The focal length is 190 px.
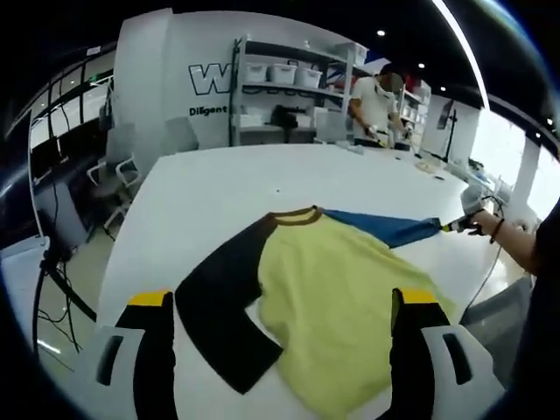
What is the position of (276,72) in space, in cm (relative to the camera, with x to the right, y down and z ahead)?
(-8.4, -160.8, 171.4)

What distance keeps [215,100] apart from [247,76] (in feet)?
2.284

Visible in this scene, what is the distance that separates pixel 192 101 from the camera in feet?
6.419

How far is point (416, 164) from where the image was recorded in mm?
1181

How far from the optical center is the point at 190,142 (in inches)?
68.53

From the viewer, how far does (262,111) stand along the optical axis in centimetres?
224.8

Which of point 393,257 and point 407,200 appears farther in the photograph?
point 407,200

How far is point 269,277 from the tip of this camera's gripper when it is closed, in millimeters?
174

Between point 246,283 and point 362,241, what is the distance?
10.40 inches

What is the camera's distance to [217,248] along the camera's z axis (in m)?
0.345

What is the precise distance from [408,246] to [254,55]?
2784 mm

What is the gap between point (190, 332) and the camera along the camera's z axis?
0.196m

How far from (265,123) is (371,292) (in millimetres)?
2318

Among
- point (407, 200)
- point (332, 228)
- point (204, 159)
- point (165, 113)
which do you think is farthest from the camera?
point (165, 113)

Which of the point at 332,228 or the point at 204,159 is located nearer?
the point at 332,228

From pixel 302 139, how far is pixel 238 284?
2.422 m

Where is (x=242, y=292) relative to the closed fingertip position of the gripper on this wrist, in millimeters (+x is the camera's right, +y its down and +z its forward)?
(-62, 77, 140)

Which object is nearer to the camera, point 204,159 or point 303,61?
point 204,159

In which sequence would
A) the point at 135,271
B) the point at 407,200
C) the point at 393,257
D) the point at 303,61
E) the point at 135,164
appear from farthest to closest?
the point at 303,61
the point at 135,164
the point at 407,200
the point at 393,257
the point at 135,271

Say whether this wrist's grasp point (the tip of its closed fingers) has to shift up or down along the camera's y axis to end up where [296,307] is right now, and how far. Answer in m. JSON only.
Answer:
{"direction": "down", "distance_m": 0.094}

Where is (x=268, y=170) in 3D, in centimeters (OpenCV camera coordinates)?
(-6.3, -16.1, 72.1)

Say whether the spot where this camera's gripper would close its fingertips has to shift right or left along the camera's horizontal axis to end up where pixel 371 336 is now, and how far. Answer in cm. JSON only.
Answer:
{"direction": "right", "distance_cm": 13.5}

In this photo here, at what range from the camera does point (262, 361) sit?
0.178 meters

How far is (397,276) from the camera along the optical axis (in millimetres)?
307

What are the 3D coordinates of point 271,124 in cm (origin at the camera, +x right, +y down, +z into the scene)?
(-15.7, -108.0, 215.1)

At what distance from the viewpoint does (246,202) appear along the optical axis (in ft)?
1.651

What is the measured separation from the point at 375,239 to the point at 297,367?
0.322 meters
